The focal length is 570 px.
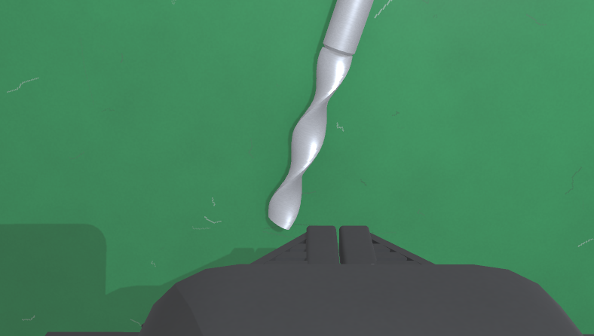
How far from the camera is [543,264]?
0.712 ft

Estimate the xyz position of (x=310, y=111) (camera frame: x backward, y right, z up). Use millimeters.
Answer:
(-189, 4, 19)

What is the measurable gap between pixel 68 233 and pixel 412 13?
15.0 centimetres

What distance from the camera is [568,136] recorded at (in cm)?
20.1

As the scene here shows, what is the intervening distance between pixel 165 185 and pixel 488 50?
4.89 inches

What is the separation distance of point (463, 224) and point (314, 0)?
99 millimetres

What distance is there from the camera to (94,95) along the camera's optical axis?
19.9 centimetres

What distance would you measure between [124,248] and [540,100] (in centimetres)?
16.2

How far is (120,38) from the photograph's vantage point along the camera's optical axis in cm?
19.3

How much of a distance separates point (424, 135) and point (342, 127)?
29 mm

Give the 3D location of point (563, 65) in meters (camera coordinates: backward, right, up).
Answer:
(-0.193, 0.091, 0.035)

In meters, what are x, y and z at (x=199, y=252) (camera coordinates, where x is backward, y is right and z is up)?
(-0.218, -0.038, -0.033)

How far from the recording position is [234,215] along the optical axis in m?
0.213

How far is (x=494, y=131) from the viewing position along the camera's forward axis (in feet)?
0.658

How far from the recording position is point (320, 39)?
19.2 cm

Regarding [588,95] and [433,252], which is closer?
[588,95]

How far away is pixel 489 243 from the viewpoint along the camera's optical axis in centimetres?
21.5

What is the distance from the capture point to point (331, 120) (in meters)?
0.201

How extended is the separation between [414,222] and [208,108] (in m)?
0.087
